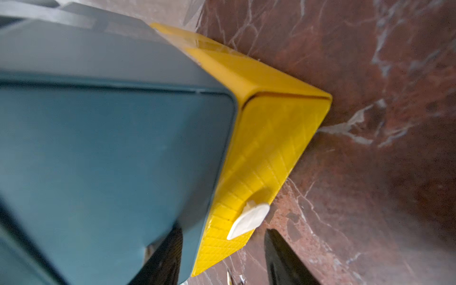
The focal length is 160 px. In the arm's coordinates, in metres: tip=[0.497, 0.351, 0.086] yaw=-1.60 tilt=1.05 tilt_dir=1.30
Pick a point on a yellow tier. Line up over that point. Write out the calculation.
Yellow tier: at (267, 147)
Going straight down, the gripper lands at: (301, 198)
Gap right in the picture ≈ 0.005 m (measured in the arm's xy plane; from this camera angle, the point appears left of the landing spot)
Gap up in the picture ≈ 0.047 m
Picture right, in the arm's axes = (cos(yaw), sin(yaw)) = (cos(-1.60), sin(-1.60)) = (-0.029, -1.000)
Picture up, in the arm's axes = (-sin(yaw), cos(yaw)) = (1.000, -0.029)
Move = gap right * picture right + gap up * picture up = 0.005 * (-0.029, -1.000) + 0.047 * (1.000, -0.029) = (0.047, -0.006) m
Target = tip + move = (0.497, 0.351) + (0.047, -0.006) = (0.544, 0.345) m
Distance to move = sqrt(0.047^2 + (-0.006)^2) = 0.047 m
Lined up before the move (within 0.02 m)? 0.047 >= 0.02, so no
